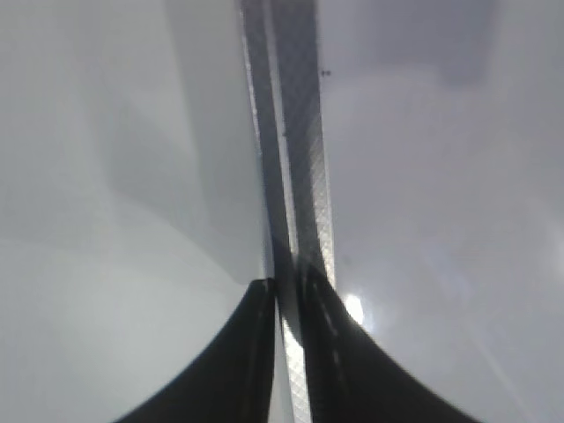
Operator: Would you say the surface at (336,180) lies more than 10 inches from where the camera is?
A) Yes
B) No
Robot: B) No
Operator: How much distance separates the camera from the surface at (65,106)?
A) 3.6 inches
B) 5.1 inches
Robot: B) 5.1 inches
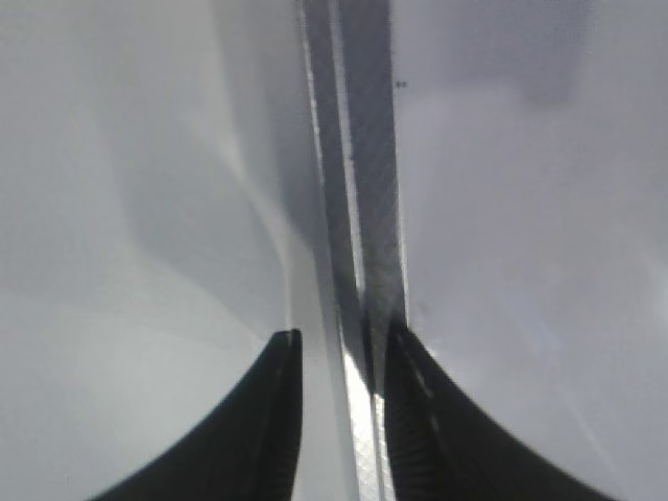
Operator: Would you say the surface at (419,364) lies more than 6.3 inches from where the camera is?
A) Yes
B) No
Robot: B) No
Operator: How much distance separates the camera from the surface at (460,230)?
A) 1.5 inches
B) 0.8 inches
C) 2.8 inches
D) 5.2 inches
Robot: D) 5.2 inches
